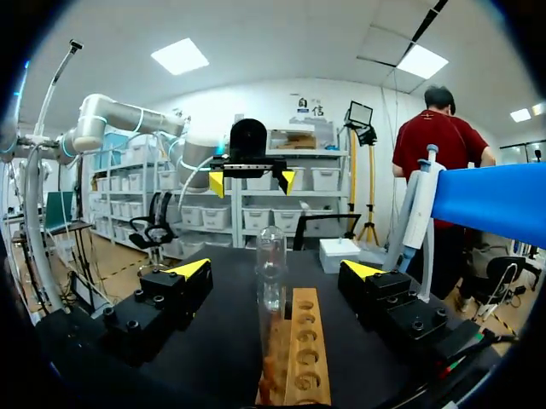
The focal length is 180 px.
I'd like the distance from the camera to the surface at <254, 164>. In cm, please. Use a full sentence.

The range from the camera to the surface at <254, 164> is 31.7 centimetres.

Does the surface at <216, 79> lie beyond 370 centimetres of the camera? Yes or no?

No

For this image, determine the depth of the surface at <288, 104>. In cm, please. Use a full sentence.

The camera sees the surface at <288, 104> at a depth of 226.1 centimetres.

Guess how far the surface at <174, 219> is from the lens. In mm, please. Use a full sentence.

Seen from the camera, the surface at <174, 219> lies at a depth of 1988 millimetres.

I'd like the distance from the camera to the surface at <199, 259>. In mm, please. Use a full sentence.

The surface at <199, 259> is at a depth of 542 millimetres.

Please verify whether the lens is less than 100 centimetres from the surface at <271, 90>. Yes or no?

No

